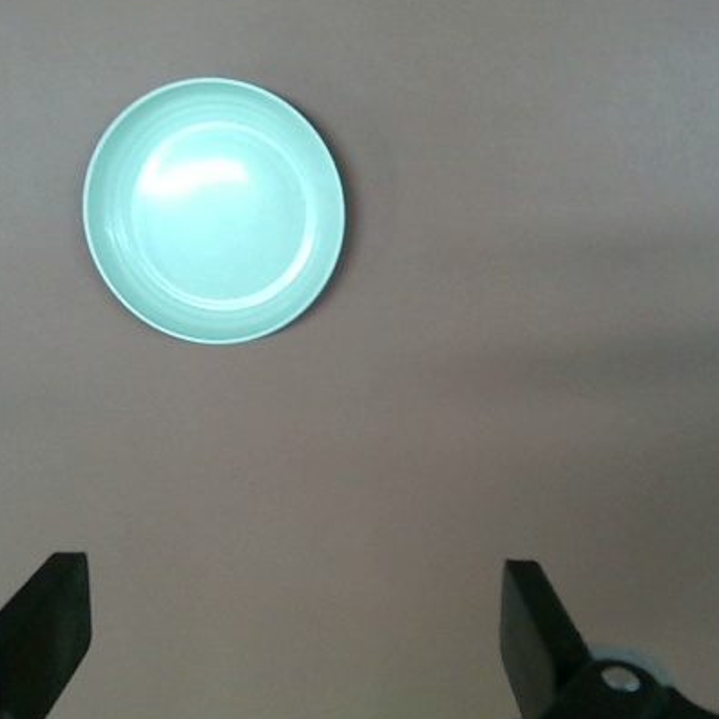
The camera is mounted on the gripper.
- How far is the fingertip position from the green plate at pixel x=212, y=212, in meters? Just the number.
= 0.428
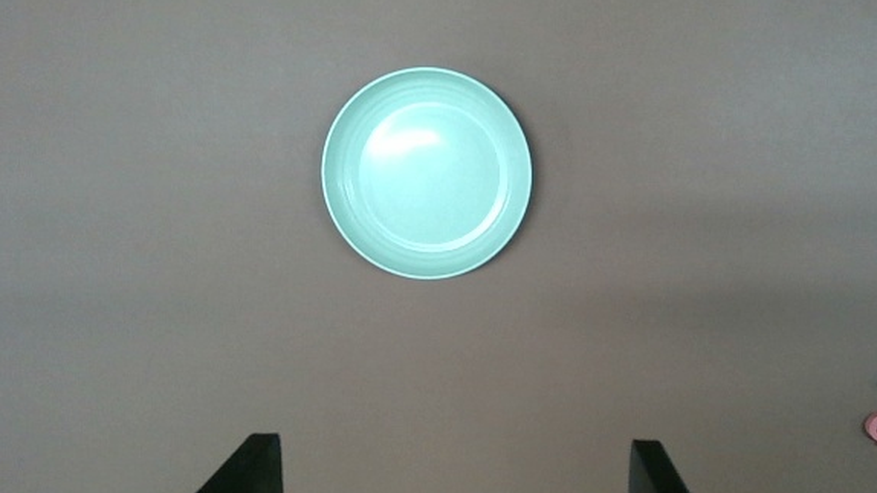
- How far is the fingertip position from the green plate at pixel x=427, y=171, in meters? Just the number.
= 0.441
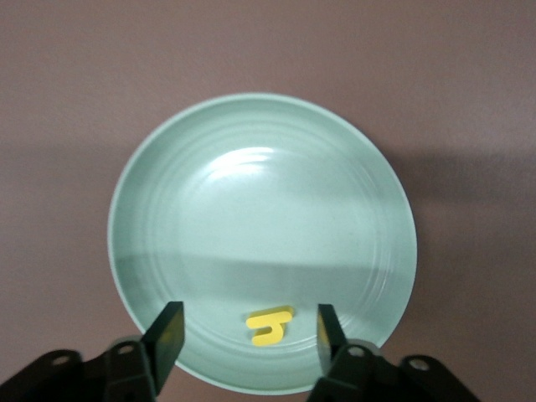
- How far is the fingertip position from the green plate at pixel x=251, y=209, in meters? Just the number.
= 0.085
